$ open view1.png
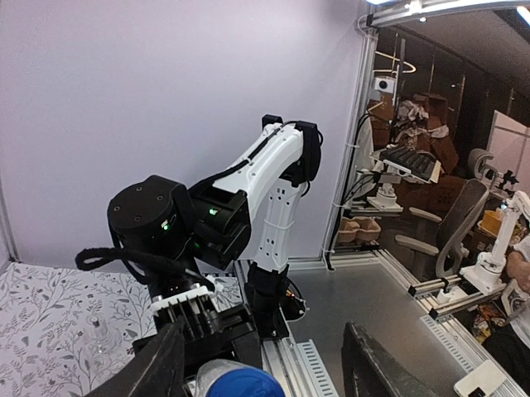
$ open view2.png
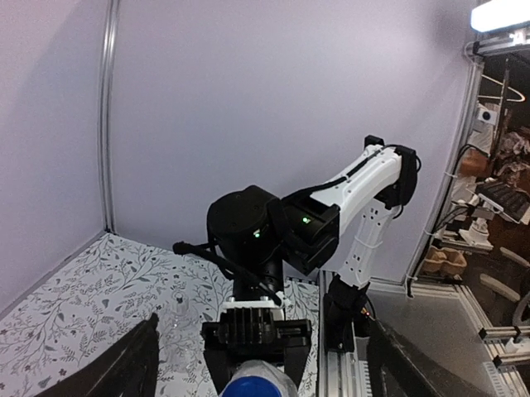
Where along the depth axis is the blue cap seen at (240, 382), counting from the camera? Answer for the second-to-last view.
Approx. 8.6 cm
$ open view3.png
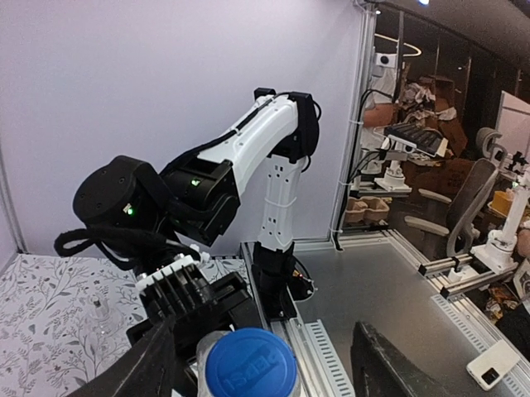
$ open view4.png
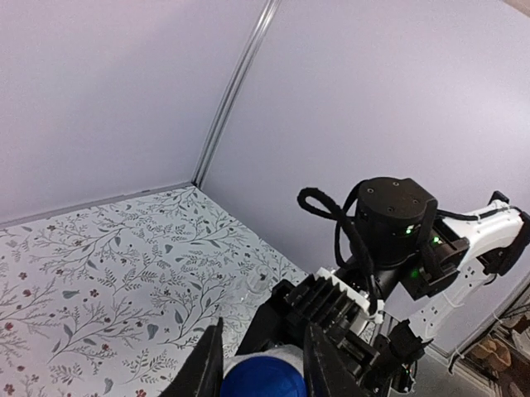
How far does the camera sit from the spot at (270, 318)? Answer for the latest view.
Approx. 19.4 cm
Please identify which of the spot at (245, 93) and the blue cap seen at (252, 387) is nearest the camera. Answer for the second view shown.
The blue cap seen at (252, 387)
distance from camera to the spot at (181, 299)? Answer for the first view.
Approx. 14.5 cm
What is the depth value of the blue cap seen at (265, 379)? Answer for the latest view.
Approx. 8.0 cm
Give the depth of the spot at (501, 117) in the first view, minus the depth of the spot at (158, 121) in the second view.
165.8 cm
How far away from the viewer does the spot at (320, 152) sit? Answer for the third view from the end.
Approx. 71.3 cm
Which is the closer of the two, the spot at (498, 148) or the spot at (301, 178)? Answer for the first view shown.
The spot at (301, 178)
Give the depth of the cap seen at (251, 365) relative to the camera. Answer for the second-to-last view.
Approx. 7.6 cm
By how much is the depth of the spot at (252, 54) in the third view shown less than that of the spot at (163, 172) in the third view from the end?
18.4 cm
